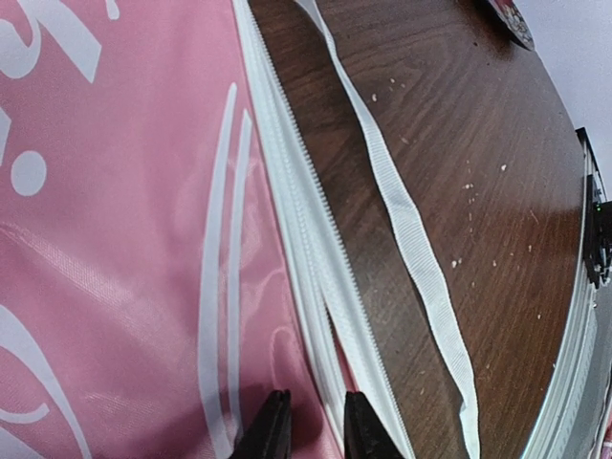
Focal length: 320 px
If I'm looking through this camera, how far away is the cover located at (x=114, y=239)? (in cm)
7.6 cm
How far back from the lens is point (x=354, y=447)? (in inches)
2.8 in
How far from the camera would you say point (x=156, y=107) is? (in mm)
86 mm
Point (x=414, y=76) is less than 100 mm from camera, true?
no
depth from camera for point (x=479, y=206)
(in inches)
6.8 in
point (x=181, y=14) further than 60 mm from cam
yes
